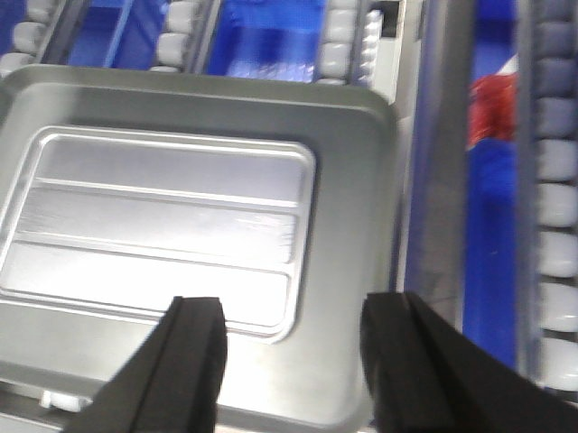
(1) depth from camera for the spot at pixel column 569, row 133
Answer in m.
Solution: 0.331 m
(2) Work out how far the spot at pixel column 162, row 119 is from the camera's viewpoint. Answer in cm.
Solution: 36.3 cm
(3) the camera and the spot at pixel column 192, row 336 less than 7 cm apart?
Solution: No
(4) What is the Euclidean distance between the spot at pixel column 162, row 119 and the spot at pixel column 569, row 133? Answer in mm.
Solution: 314 mm
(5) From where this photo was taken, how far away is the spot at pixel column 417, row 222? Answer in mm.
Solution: 304 mm
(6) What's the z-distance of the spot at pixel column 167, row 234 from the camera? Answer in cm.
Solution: 32.7 cm
